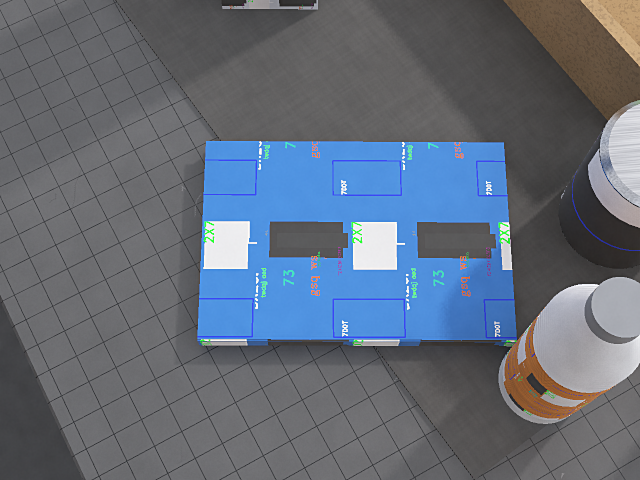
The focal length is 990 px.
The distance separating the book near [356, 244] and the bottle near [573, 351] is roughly nineteen centimetres.
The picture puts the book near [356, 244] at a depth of sixty-five centimetres.
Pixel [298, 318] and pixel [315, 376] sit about four centimetres from each other.
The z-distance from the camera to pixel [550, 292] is sixty-six centimetres.
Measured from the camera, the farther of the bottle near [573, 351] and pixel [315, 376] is pixel [315, 376].
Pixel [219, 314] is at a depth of sixty-four centimetres.
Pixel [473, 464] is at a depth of sixty-two centimetres.
